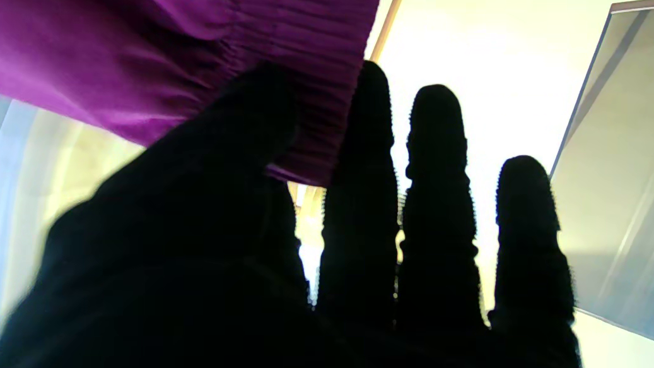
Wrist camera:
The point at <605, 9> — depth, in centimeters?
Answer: 35.0
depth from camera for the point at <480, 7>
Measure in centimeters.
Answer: 39.4
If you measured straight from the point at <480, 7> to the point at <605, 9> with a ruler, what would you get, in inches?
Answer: 5.2
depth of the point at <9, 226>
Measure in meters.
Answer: 0.525
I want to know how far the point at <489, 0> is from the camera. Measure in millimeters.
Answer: 389
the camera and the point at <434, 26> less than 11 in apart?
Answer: No.
